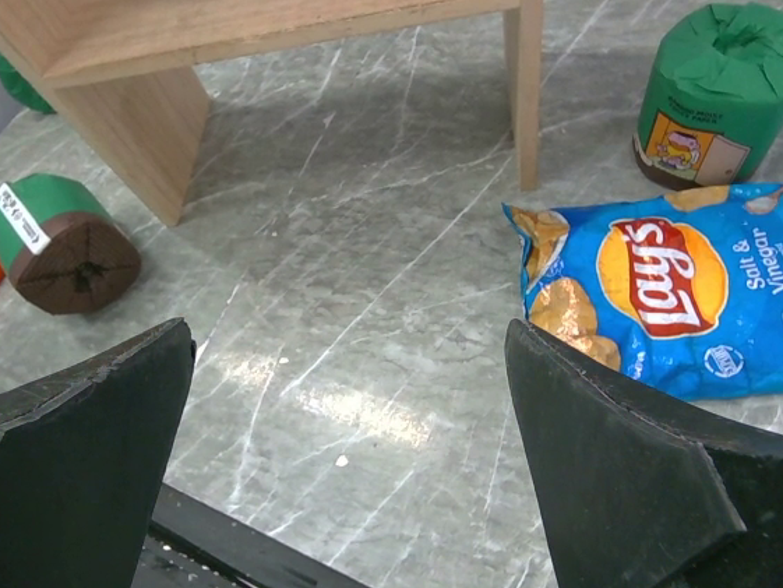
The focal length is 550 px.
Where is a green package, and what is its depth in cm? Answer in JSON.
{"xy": [726, 76], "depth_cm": 39.9}
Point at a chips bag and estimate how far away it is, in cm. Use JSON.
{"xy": [673, 288], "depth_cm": 42.1}
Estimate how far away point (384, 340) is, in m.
0.486
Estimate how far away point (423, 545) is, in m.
0.398
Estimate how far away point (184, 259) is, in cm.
58.8
